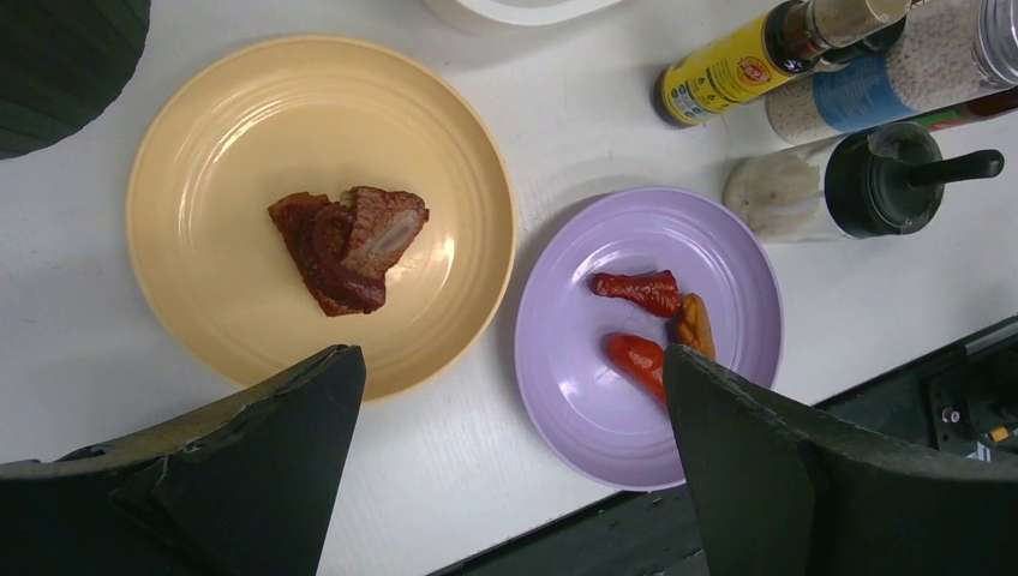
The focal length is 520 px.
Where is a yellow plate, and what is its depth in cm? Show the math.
Pixel: (316, 114)
Edge pixels: (127, 194), (514, 235)
Apparent size = √((514 - 127)² + (235 - 194)²) = 389 px
Actual size ≈ 19.9 cm
Distance from the camera = focal length × actual size / apparent size = 520 × 19.9 / 389 = 26.6 cm
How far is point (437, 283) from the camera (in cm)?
31.9
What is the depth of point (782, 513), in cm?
8.3
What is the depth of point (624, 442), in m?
0.35
